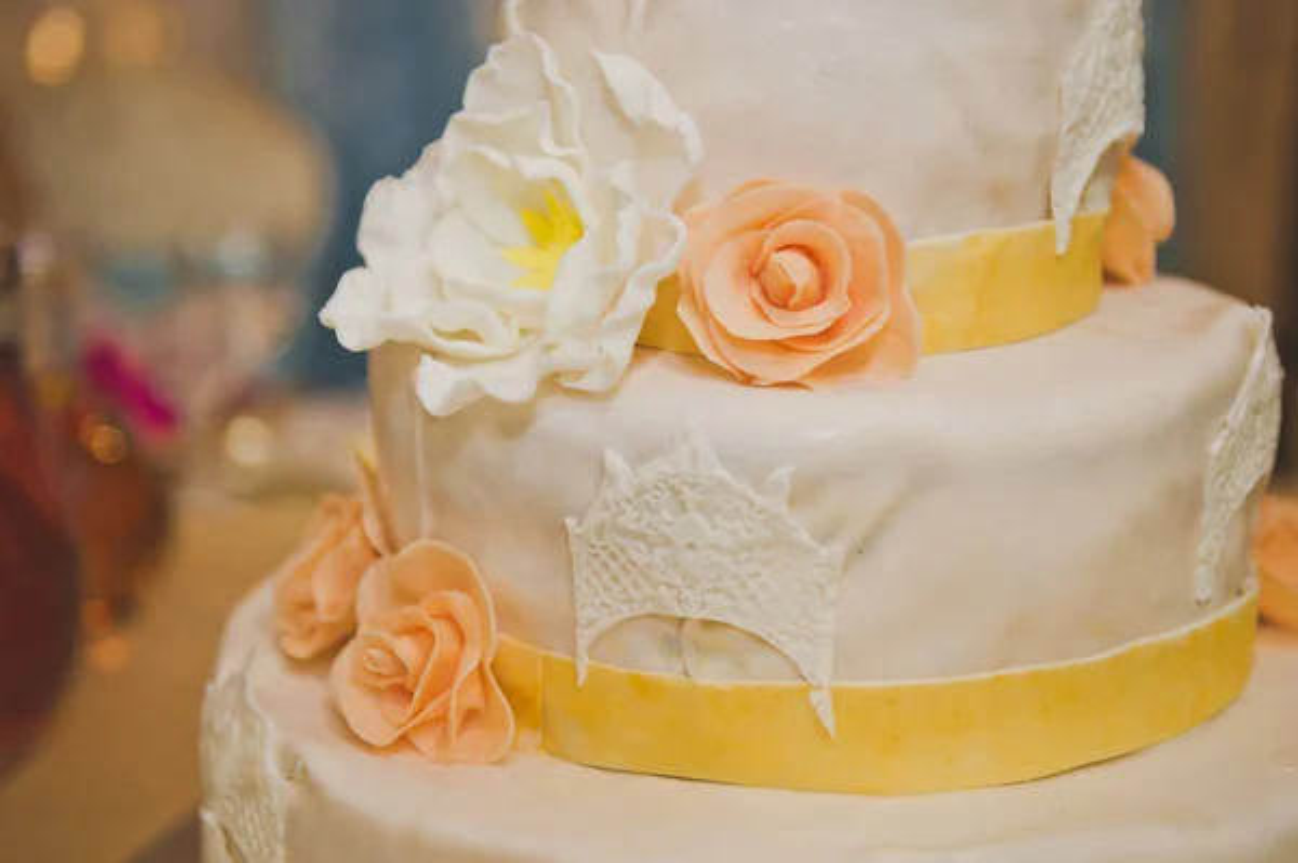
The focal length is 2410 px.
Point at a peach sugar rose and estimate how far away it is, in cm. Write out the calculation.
Position in the image: (799, 288)
Edge pixels: (686, 249), (920, 329)
Span in the image = √((920 - 686)² + (329 - 249)²) = 247 px
Actual span ≈ 6.3 cm
Distance = focal length · actual span / span in the image = 2410 · 6.3 / 247 = 61.5 cm
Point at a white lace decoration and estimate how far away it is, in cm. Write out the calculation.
Position in the image: (706, 559)
Edge pixels: (570, 520), (836, 613)
Span in the image = √((836 - 570)² + (613 - 520)²) = 282 px
Actual span ≈ 7.0 cm
Distance = focal length · actual span / span in the image = 2410 · 7.0 / 282 = 59.8 cm
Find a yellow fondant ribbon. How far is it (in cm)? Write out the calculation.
Position in the image: (890, 717)
Edge pixels: (526, 729), (1240, 691)
Span in the image = √((1240 - 526)² + (729 - 691)²) = 715 px
Actual span ≈ 18.3 cm
Distance = focal length · actual span / span in the image = 2410 · 18.3 / 715 = 61.7 cm
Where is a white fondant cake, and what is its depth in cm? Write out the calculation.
Position in the image: (890, 487)
Edge pixels: (396, 507), (1247, 513)
Span in the image = √((1247 - 396)² + (513 - 507)²) = 851 px
Actual span ≈ 21.5 cm
Distance = focal length · actual span / span in the image = 2410 · 21.5 / 851 = 60.9 cm
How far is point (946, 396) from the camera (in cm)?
60.7
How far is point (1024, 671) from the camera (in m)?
0.610
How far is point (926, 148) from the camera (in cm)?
62.3
